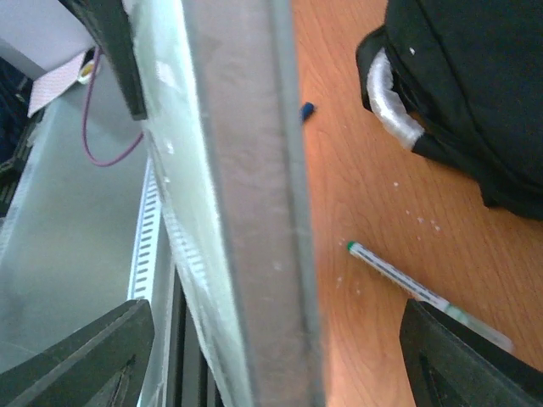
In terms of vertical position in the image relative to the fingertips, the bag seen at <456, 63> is further up.
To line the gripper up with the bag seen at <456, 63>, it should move 14 cm to the right and 6 cm up.
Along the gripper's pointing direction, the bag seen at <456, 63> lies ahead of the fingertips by 22 cm.
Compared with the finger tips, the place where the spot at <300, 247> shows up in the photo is higher.
